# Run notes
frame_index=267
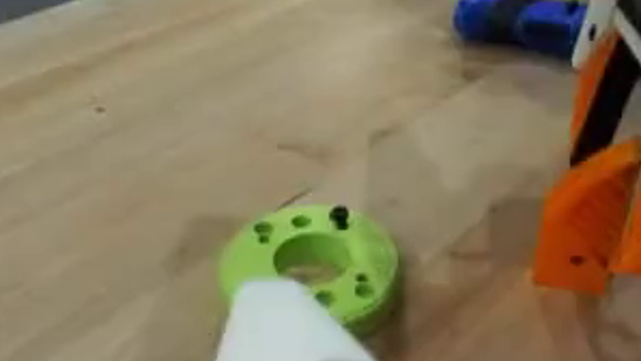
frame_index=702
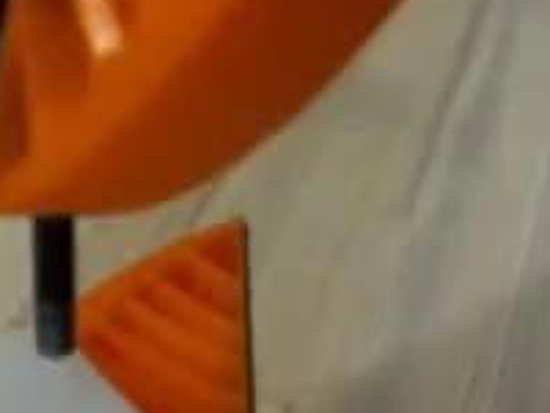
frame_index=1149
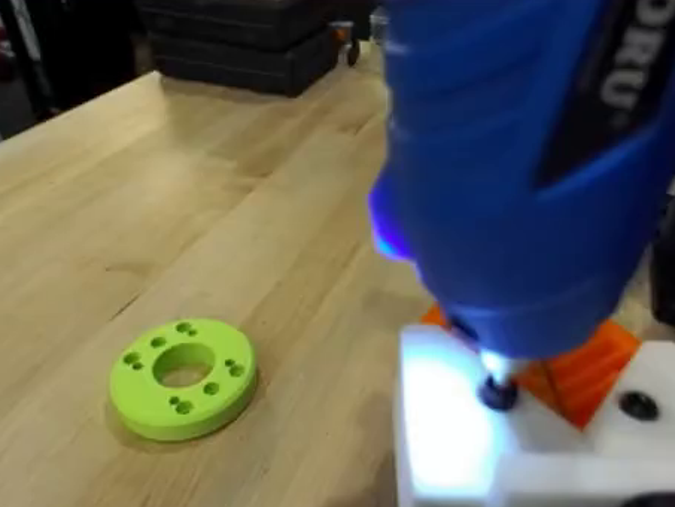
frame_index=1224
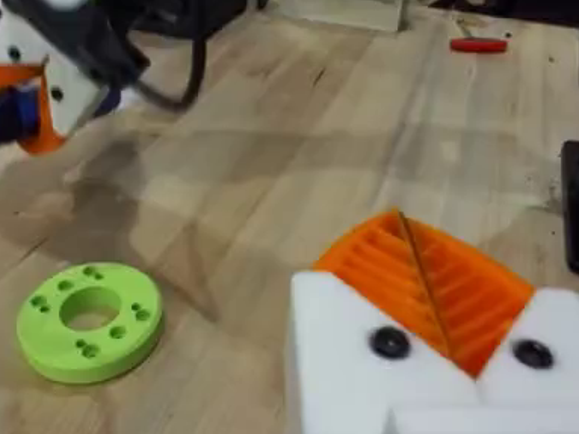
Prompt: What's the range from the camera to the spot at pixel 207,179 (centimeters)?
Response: 50.1 cm

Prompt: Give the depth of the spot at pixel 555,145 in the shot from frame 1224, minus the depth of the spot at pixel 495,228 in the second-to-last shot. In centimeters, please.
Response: 50.9 cm

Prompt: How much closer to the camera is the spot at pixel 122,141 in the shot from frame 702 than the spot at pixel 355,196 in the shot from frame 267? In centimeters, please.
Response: 36.2 cm

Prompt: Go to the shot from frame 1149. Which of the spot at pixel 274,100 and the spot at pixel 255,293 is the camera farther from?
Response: The spot at pixel 274,100

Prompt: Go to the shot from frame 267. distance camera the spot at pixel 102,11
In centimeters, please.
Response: 66.4 cm

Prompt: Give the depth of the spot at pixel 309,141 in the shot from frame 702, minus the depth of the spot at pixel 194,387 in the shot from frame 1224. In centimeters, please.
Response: 19.8 cm

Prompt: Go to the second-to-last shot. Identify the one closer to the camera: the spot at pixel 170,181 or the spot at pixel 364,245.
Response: The spot at pixel 364,245

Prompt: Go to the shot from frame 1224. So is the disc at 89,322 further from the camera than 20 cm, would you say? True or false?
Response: True

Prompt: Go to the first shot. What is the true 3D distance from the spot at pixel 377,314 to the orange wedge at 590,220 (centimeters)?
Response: 11.3 cm

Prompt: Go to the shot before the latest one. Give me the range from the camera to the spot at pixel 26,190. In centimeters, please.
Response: 56.9 cm

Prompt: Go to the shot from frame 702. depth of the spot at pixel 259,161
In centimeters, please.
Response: 51.0 cm

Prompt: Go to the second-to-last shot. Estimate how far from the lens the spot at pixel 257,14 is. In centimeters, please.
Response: 71.1 cm

